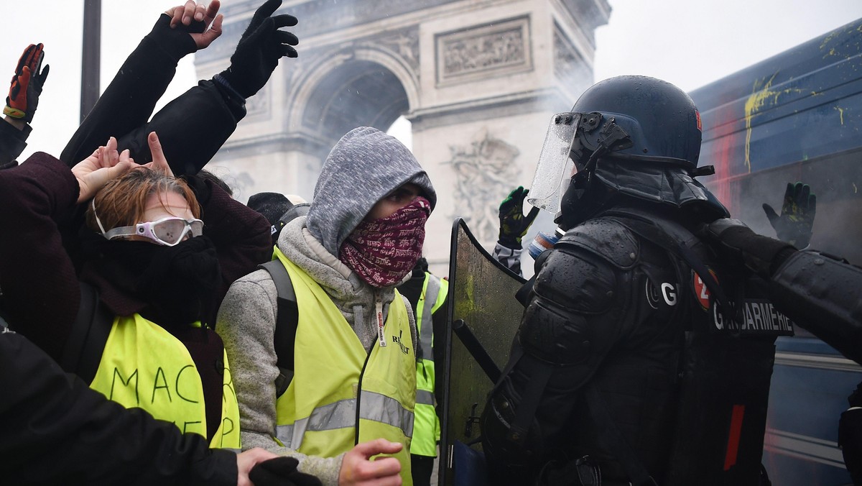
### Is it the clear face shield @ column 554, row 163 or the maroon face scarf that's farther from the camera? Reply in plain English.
That would be the clear face shield.

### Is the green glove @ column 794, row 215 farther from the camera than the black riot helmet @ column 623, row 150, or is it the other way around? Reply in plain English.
The green glove sits farther back.

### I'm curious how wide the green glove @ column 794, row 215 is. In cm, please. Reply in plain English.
Best guess: 13 cm.

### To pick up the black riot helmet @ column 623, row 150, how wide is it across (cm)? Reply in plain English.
My estimate is 25 cm.

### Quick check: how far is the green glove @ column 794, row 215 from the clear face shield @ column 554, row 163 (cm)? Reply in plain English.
It comes to 71 cm.

